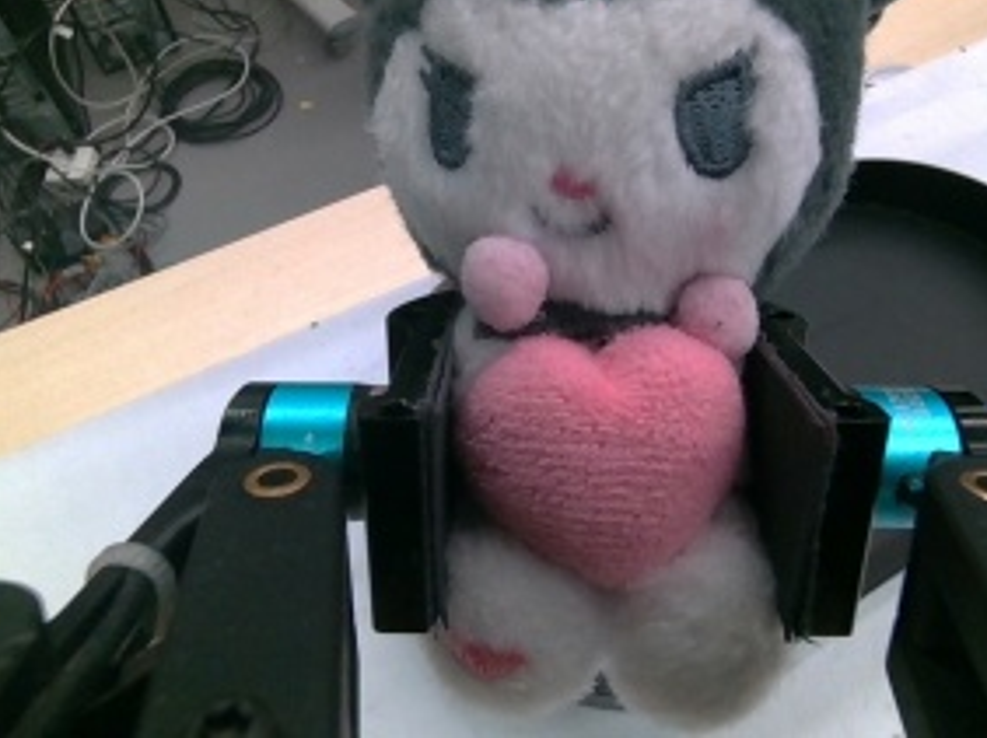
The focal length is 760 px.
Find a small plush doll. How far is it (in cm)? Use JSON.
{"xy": [621, 36], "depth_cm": 6.0}
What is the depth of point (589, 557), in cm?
7.2
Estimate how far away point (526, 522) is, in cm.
7.4
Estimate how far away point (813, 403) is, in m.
0.074
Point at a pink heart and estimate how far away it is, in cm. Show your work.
Pixel: (600, 431)
Edges: (528, 546), (672, 330)
Apparent size = √((672 − 528)² + (546 − 330)²) = 260 px
Actual size ≈ 2.5 cm
Distance = focal length × actual size ÷ apparent size = 760 × 2.5 ÷ 260 = 7.3 cm
